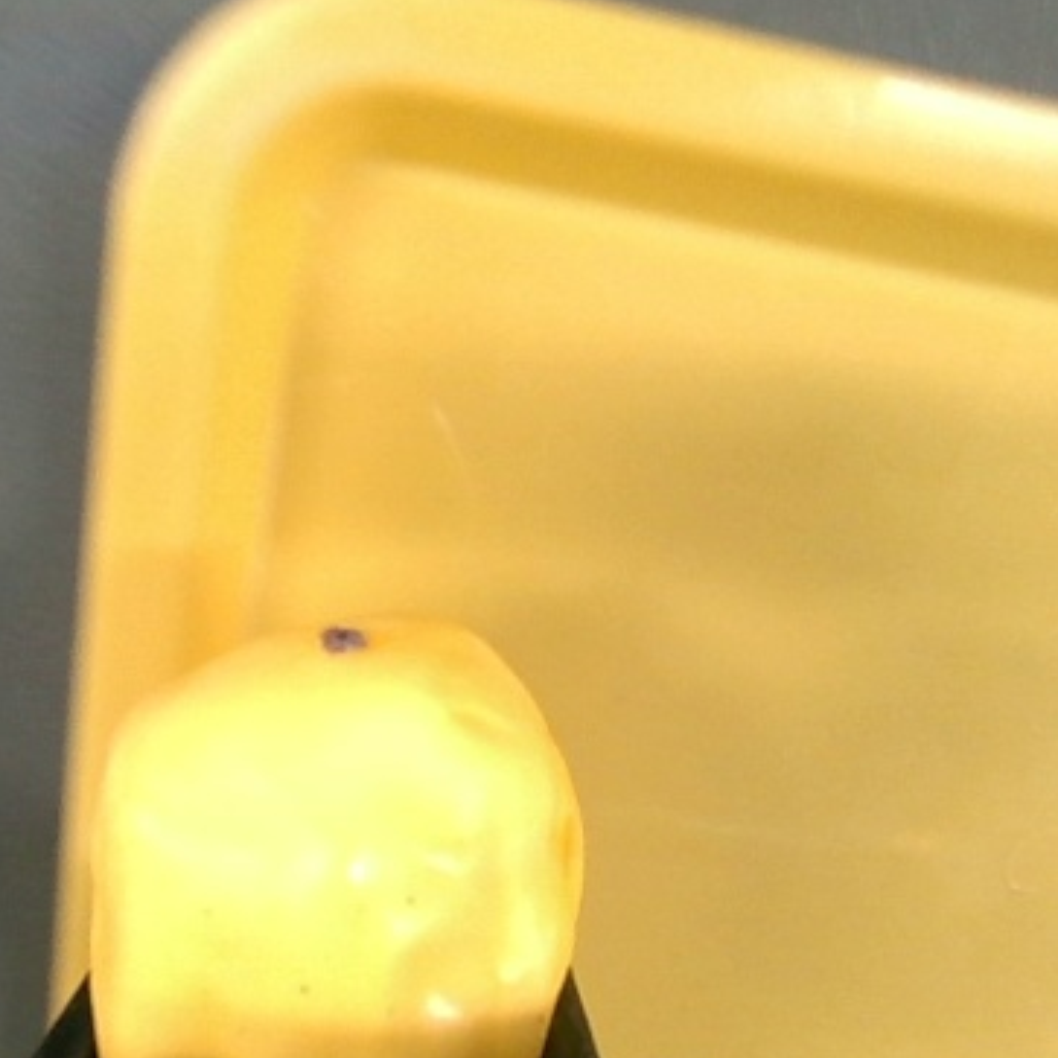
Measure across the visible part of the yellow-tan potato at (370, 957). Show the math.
True size: about 5.4 cm
Edge pixels: (91, 957), (569, 957)
Size in pixels = 569 - 91 = 478 px
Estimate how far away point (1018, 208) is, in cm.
16.6
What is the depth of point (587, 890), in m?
0.226
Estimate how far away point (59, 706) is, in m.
0.209
